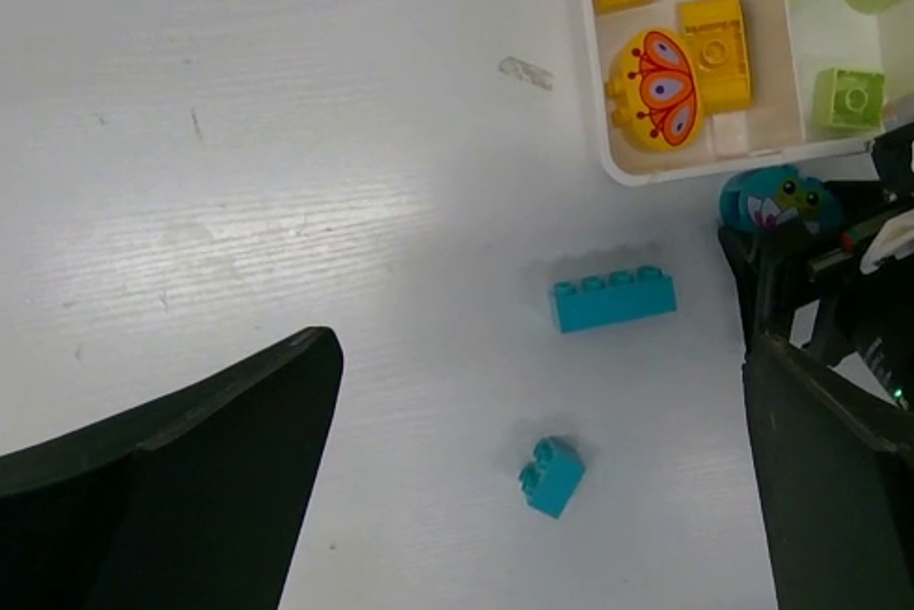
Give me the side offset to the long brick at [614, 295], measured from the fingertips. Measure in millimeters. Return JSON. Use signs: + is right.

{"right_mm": 33}

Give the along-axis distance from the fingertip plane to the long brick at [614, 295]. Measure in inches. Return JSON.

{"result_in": 6}

